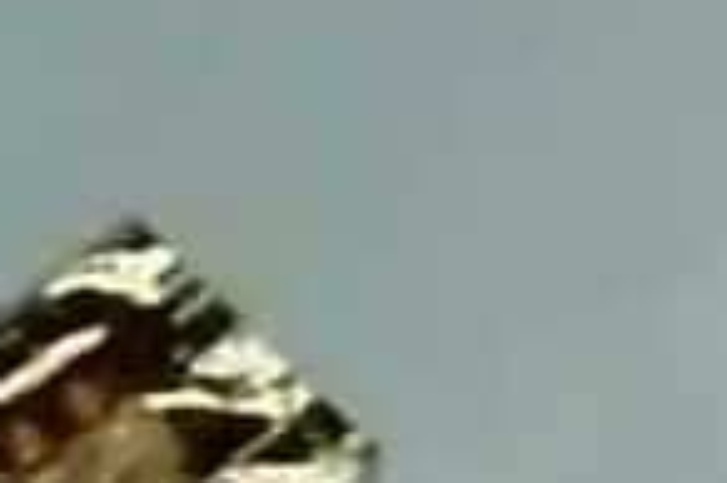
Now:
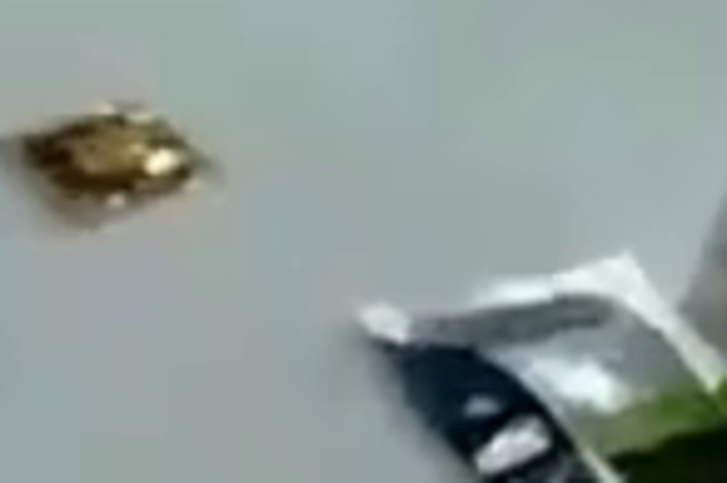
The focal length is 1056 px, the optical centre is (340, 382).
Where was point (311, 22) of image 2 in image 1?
out of view
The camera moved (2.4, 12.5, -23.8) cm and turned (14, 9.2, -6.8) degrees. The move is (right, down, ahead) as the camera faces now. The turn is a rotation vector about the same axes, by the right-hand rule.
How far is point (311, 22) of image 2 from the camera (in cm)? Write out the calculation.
Match in image 1: out of view, so can't triangulate
Estimated depth ≈ 49.4 cm
